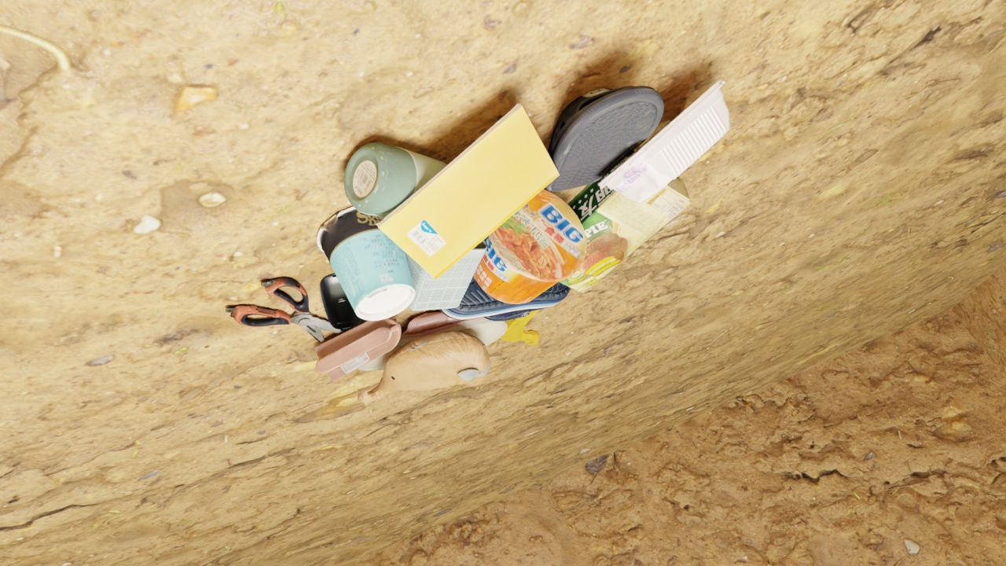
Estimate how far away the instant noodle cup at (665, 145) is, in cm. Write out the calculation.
Opposite edges: (602, 187), (724, 82)
Actual size across the view ≈ 20.8 cm
Size in the image = √((724 - 602)² + (187 - 82)²) = 161 px
Focal length ≈ 720 px
Distance = focal length · actual size / size in the image = 720 · 20.8 / 161 = 93.0 cm
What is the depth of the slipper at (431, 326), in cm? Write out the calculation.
Opposite edges: (362, 366), (504, 332)
Actual size across the view ≈ 25.2 cm
Size in the image = √((504 - 362)² + (366 - 332)²) = 146 px
Distance = focal length · actual size / size in the image = 720 · 25.2 / 146 = 124.3 cm
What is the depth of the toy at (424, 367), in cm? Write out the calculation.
Opposite edges: (358, 396), (489, 370)
Actual size across the view ≈ 21.9 cm
Size in the image = √((489 - 358)² + (396 - 370)²) = 134 px
Distance = focal length · actual size / size in the image = 720 · 21.9 / 134 = 117.7 cm
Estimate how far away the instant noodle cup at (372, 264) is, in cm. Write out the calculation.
Opposite edges: (339, 210), (396, 314)
Actual size across the view ≈ 15.1 cm
Size in the image = √((396 - 339)² + (314 - 210)²) = 119 px
Distance = focal length · actual size / size in the image = 720 · 15.1 / 119 = 91.4 cm
